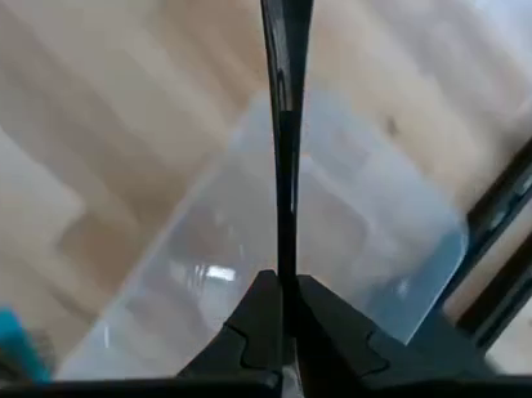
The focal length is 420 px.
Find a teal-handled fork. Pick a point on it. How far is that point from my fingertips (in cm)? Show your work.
Where the fingertips would meet: pixel (297, 289), depth ≈ 10.9 cm
Teal-handled fork: pixel (10, 341), depth ≈ 25.2 cm
Ahead = object depth - fingertip depth = 25.2 - 10.9 = 14.3 cm
Right of the fingertips ≈ -16.0 cm
Down from the fingertips ≈ 5.7 cm
Total distance = √(ahead² + right² + down²) = √(14.3² + (-16.0)² + 5.7²) = 22.2 cm
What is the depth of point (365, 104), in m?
0.291
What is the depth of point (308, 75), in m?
0.281
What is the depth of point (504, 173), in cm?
31.7
